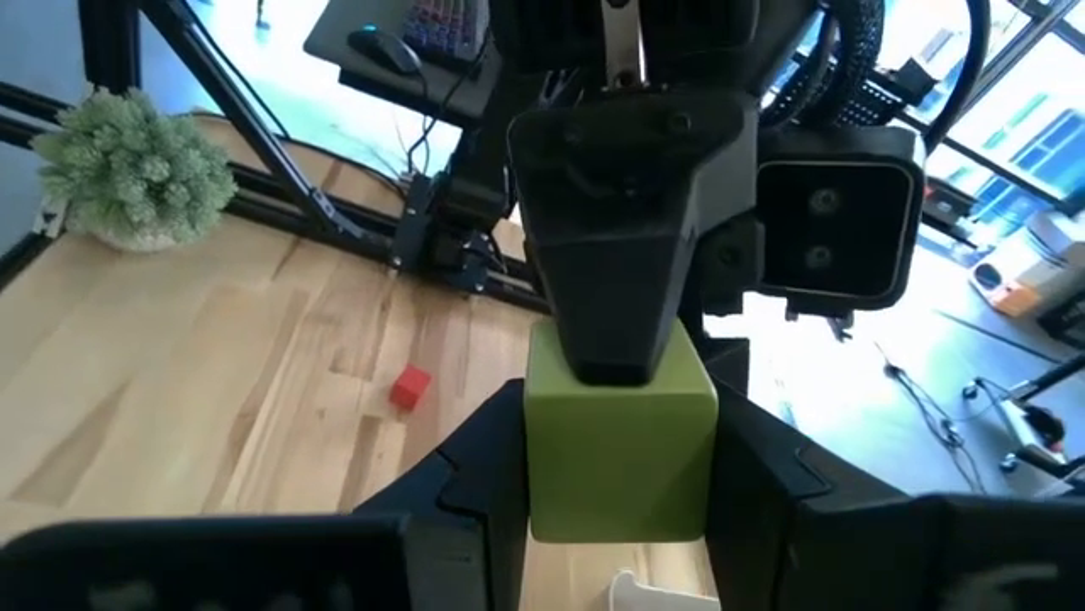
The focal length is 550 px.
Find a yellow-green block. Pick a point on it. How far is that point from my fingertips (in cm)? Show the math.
Where the fingertips would meet: at (606, 401), depth: about 10.9 cm
Yellow-green block: at (619, 438), depth: about 8.6 cm
Ahead = object depth - fingertip depth = 8.6 - 10.9 = -2.3 cm
Right of the fingertips: about 0.0 cm
Down from the fingertips: about 0.2 cm
Straight-line distance = sqrt(ahead^2 + right^2 + down^2) = sqrt((-2.3)^2 + 0.0^2 + 0.2^2) = 2.3 cm
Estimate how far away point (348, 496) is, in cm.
48.4
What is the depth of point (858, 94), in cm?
16.2
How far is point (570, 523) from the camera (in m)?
0.089
